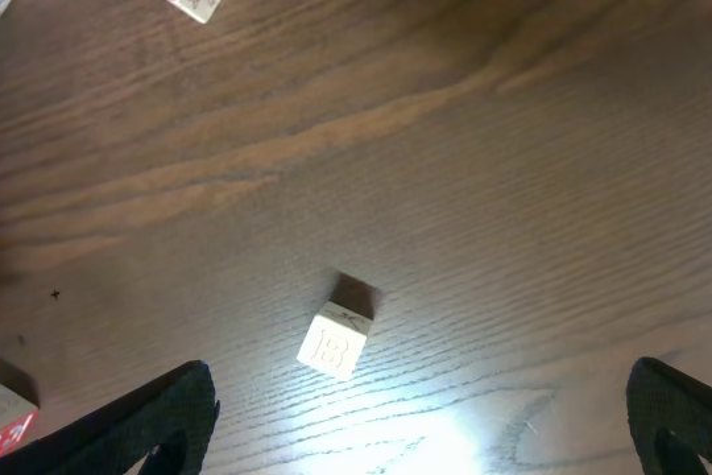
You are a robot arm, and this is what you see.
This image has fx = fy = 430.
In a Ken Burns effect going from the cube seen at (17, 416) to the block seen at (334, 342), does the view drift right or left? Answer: right
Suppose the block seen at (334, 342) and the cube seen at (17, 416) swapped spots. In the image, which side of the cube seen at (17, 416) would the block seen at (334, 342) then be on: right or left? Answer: left
